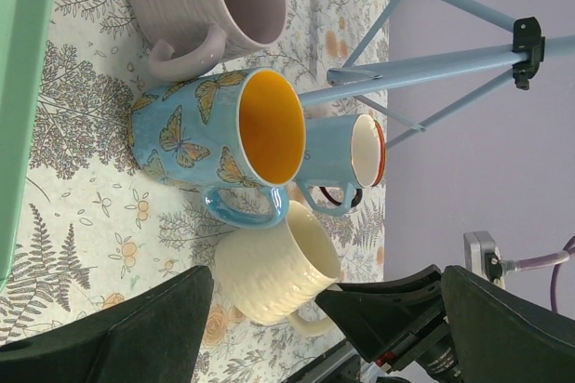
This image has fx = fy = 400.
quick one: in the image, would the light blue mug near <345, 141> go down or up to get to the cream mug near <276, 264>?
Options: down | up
down
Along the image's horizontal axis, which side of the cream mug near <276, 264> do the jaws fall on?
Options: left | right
right
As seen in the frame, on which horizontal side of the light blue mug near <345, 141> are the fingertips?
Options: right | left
left
